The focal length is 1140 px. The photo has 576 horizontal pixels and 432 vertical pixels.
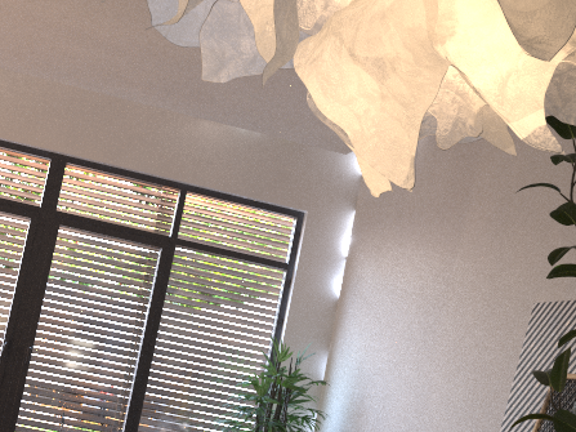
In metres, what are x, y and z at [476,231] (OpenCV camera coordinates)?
(1.27, 0.11, 7.87)

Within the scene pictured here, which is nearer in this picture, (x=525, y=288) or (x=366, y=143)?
(x=366, y=143)

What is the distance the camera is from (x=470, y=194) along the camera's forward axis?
8102 millimetres

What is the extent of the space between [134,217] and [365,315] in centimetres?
224

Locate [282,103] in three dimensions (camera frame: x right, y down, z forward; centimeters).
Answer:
(-4, -87, 890)

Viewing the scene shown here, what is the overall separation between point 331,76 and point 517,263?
575cm

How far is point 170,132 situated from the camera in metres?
10.1

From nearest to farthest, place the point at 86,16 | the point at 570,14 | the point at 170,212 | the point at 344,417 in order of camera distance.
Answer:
the point at 570,14, the point at 86,16, the point at 344,417, the point at 170,212

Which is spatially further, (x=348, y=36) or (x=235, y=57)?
(x=235, y=57)

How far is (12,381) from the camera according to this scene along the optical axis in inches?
378

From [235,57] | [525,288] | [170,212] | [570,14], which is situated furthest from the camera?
[170,212]

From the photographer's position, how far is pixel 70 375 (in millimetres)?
9823

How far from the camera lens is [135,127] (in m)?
10.1

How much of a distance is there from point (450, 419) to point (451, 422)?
0.03m

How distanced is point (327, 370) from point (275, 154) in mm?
2007

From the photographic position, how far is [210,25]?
194cm

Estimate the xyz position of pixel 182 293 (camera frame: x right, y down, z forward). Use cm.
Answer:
(-95, 69, 1017)

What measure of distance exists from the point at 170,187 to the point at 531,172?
12.7ft

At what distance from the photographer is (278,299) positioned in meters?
10.4

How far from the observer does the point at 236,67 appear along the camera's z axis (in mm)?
2028

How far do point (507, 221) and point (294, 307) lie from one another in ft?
10.6

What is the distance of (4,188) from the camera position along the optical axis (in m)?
9.84

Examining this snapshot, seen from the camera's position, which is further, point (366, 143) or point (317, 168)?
point (317, 168)
